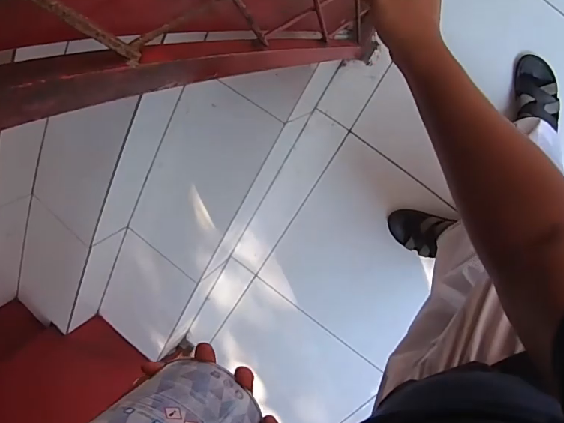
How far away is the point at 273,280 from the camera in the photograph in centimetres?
150.9

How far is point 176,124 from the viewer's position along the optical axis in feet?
4.065

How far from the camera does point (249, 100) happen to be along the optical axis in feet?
3.751

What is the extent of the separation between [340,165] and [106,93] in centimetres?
98.5

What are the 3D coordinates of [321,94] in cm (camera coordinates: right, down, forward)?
(11.0, -31.7, 123.0)

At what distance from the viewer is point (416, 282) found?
1282 millimetres

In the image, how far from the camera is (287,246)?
4.730 ft

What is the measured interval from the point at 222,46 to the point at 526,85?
82.3 centimetres

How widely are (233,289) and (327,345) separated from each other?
377mm

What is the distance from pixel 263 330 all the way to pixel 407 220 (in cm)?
67.4

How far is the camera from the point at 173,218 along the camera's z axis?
4.430ft

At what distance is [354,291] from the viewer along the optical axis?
4.558 ft

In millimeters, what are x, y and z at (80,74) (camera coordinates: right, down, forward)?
(-150, -105, 314)

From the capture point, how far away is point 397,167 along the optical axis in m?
1.197

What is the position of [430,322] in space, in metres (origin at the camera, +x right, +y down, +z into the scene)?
(0.255, 0.185, 0.741)

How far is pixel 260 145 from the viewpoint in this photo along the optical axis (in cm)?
117.0
